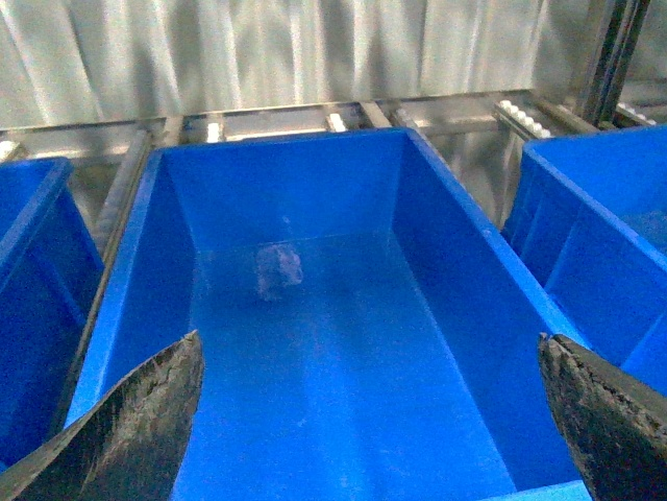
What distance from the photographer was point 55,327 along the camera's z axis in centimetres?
48.6

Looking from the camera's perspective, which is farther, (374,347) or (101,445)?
(374,347)

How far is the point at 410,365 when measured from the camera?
0.490 m

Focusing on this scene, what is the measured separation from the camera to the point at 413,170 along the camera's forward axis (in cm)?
59.9

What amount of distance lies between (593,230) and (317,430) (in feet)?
1.209

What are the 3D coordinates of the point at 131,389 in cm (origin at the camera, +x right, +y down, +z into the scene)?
(-3.9, 2.6, 7.9)

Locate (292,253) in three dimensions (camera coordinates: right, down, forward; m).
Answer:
(-0.067, -0.004, 0.667)

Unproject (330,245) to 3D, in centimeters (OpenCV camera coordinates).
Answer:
(-0.5, -1.6, 68.0)

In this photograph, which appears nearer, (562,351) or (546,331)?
(562,351)

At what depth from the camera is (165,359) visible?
3.45 inches

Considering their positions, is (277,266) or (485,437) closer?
(485,437)

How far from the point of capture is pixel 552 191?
1.669 ft

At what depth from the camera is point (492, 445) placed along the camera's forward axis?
412mm

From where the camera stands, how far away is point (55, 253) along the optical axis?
1.645ft

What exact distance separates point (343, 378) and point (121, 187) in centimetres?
62.1

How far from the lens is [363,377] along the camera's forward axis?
1.576 feet

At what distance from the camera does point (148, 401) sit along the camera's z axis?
0.261 ft

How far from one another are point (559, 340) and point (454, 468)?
363 millimetres

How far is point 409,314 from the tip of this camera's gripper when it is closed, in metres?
0.469

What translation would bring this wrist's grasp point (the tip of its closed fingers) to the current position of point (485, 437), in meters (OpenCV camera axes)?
(0.145, 0.162, 0.317)

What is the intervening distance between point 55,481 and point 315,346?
1.527 feet

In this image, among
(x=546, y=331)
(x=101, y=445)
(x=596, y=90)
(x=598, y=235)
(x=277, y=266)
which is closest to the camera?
(x=101, y=445)

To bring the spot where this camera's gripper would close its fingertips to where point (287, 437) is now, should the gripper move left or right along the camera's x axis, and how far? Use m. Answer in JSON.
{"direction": "left", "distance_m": 0.056}

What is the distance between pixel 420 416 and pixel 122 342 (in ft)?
0.988

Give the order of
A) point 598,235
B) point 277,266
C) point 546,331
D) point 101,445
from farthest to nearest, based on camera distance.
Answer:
1. point 277,266
2. point 598,235
3. point 546,331
4. point 101,445

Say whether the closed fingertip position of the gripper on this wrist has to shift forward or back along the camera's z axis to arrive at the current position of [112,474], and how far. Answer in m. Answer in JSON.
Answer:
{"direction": "back", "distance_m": 0.030}

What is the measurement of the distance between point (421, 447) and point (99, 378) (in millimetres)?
301
